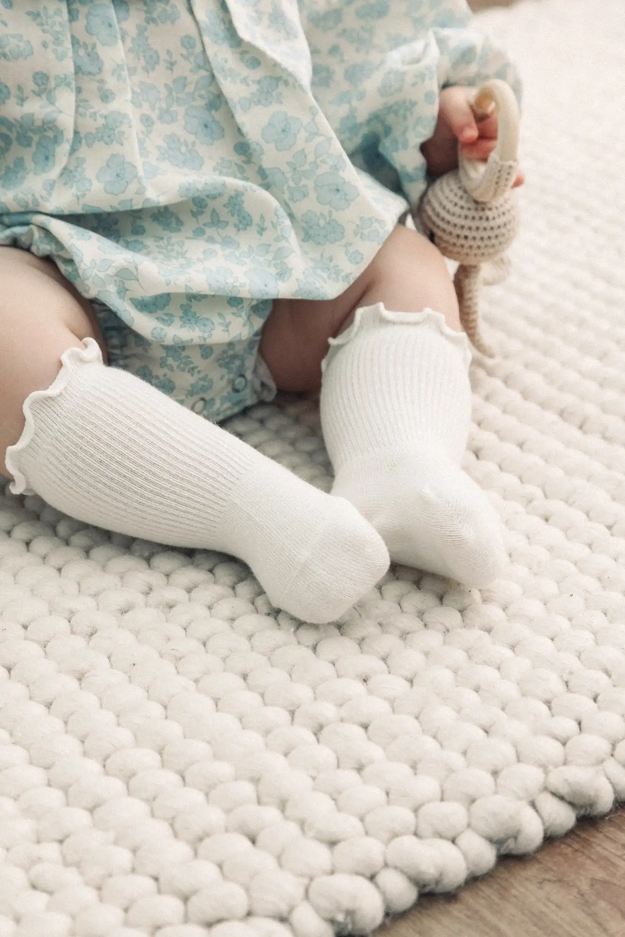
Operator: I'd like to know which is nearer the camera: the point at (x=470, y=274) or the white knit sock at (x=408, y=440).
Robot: the white knit sock at (x=408, y=440)
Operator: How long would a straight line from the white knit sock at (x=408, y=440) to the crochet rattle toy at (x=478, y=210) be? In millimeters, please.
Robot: about 182 mm
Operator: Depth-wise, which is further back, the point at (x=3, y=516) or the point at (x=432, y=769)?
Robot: the point at (x=3, y=516)
